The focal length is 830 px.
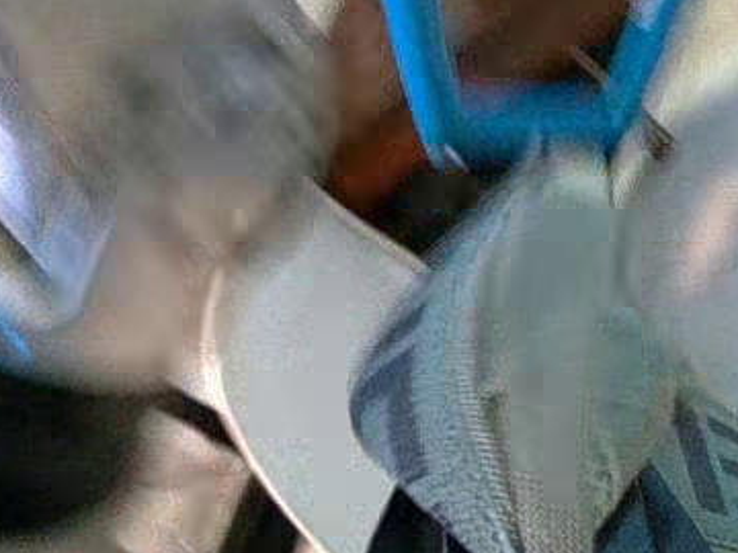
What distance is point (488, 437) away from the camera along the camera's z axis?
0.260 ft

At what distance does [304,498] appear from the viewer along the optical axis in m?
0.65

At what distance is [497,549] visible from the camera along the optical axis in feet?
0.24

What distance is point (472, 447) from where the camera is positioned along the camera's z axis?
7.9 centimetres
